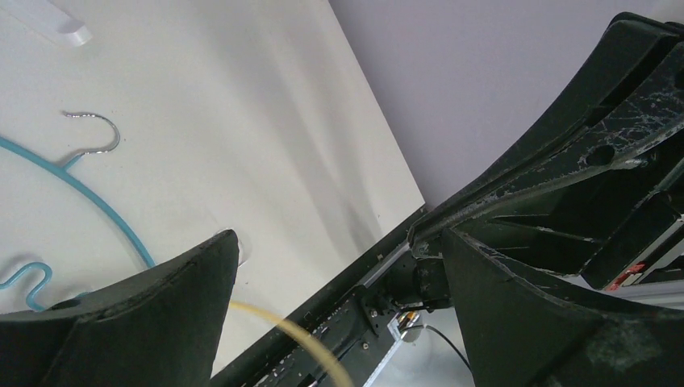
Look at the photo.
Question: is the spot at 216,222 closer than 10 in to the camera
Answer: No.

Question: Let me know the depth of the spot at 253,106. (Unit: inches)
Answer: 21.8 in.

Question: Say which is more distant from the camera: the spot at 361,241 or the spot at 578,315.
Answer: The spot at 361,241.

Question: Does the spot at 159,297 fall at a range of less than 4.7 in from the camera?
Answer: Yes.

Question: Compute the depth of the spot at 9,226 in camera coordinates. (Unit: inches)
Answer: 12.1 in.

